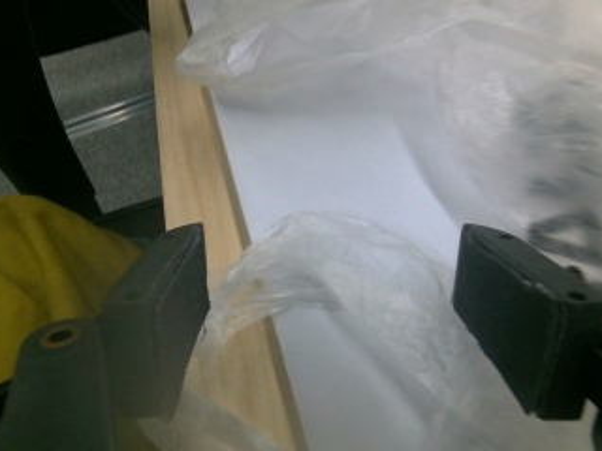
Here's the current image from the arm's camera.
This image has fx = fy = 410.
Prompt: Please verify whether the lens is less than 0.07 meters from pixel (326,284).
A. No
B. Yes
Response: A

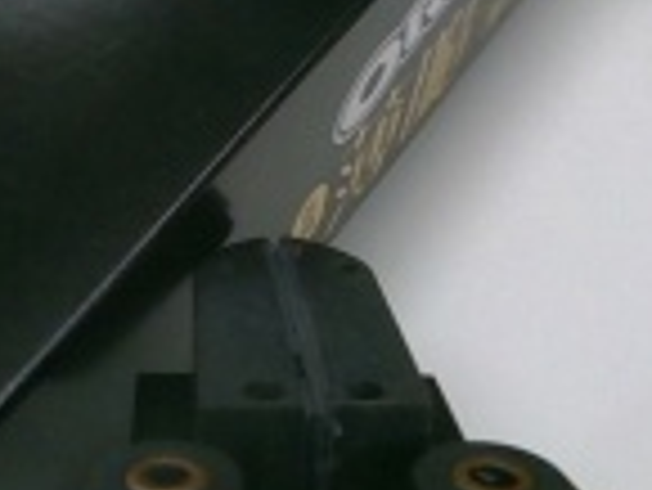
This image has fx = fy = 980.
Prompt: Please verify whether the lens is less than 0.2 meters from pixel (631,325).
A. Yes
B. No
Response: A

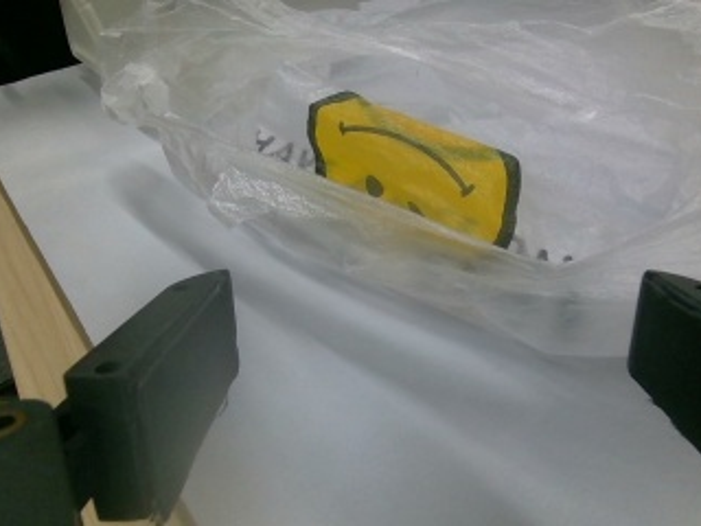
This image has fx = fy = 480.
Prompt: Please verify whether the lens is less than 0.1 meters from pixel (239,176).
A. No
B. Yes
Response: A

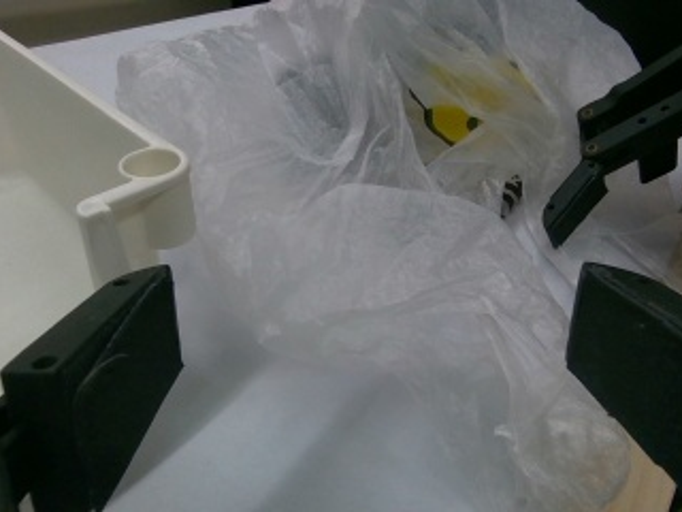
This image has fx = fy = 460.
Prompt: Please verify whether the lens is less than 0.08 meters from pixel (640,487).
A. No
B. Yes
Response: A

